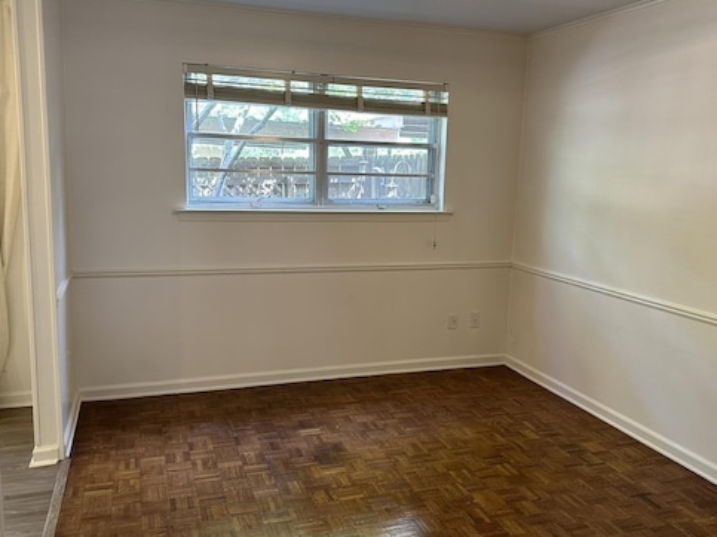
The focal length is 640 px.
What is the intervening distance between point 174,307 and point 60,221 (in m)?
0.88

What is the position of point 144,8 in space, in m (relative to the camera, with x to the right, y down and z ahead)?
(-1.17, -1.43, 3.55)

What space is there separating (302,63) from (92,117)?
4.05ft

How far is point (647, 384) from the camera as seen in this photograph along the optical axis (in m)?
3.34

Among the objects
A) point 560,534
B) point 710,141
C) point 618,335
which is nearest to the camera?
point 560,534

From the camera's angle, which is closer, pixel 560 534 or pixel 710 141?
pixel 560 534

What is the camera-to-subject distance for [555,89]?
4021 mm

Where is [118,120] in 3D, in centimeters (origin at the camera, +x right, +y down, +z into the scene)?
(-134, -82, 360)

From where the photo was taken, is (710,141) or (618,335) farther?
(618,335)

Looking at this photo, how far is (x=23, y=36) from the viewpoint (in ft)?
8.88

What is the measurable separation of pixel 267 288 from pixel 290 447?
113cm

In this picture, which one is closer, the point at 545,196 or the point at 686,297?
the point at 686,297

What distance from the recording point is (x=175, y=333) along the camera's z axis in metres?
3.87

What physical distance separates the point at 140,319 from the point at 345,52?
2.03m

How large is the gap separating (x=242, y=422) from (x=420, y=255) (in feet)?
5.32

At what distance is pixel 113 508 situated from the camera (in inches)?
104

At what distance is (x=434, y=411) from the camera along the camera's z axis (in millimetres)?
3722

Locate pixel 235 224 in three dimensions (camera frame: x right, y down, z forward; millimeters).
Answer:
(-745, -264, 3887)

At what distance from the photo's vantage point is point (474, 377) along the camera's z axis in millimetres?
4340

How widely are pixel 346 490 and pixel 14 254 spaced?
228cm

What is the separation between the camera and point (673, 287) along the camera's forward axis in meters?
3.17

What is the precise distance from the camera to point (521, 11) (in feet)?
11.8

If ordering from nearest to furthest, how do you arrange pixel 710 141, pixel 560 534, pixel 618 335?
pixel 560 534
pixel 710 141
pixel 618 335
